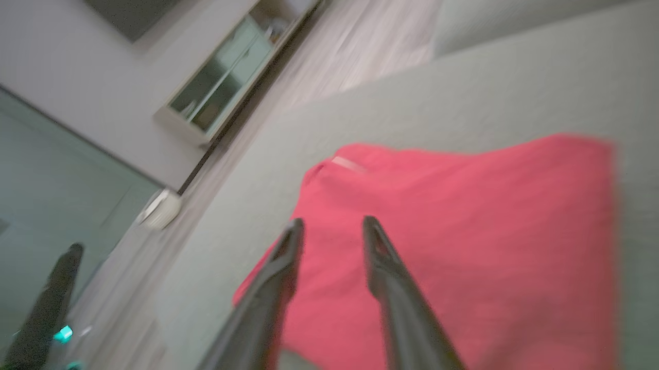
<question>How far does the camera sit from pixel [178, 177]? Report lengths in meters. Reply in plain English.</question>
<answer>The camera is 2.20 metres from pixel [178, 177].</answer>
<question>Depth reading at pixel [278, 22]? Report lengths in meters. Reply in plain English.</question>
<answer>About 2.34 metres.</answer>
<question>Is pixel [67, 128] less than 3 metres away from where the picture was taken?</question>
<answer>yes</answer>
